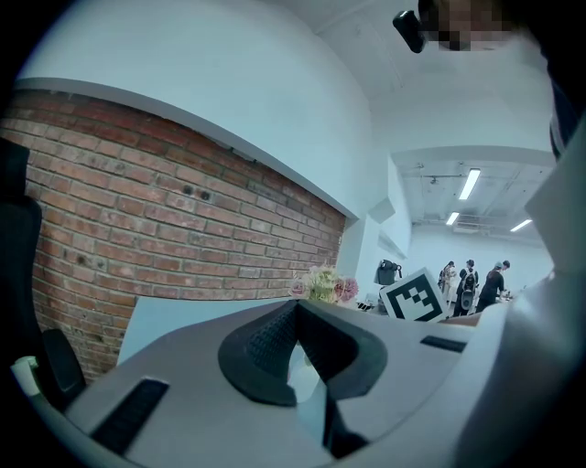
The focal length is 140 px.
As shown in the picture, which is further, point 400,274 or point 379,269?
point 400,274

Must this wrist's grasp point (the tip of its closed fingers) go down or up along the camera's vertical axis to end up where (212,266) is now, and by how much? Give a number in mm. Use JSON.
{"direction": "down", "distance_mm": 97}

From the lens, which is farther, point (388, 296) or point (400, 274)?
point (400, 274)

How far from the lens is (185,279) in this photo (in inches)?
17.89

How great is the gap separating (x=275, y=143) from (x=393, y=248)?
310.9cm

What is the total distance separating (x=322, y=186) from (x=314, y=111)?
18.62 inches

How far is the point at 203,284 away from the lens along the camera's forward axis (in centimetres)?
50.5

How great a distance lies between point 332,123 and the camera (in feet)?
2.567

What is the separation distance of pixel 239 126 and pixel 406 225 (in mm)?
4418

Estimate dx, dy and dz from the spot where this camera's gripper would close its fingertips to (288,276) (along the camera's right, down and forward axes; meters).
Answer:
(-0.048, 0.223, 0.710)

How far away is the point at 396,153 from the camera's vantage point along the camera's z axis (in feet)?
3.470

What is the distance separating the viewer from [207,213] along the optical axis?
503 mm

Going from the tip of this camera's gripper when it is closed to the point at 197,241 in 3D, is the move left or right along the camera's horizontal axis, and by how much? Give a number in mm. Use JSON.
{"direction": "left", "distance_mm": 399}

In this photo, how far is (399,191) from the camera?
7.771 feet

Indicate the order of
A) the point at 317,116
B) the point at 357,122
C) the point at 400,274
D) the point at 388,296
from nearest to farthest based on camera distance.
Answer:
the point at 388,296 < the point at 317,116 < the point at 357,122 < the point at 400,274

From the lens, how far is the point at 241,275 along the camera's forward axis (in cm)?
61.9

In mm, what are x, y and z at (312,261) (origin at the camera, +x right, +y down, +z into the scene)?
(121, 215, 954)

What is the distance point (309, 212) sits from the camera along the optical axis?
892mm

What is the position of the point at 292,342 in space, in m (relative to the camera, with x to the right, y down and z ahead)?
(-0.002, 0.090, 0.094)

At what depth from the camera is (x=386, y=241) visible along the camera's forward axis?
2.084 metres

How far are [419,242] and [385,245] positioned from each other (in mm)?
3476

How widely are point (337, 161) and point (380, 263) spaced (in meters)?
2.052

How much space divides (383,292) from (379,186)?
45.85 inches

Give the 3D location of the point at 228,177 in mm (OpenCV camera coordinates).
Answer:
(-290, -233, 544)

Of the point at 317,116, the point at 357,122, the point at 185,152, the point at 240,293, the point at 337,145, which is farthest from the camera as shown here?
the point at 357,122

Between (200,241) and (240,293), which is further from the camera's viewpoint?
(240,293)

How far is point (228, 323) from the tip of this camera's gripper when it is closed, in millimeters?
63
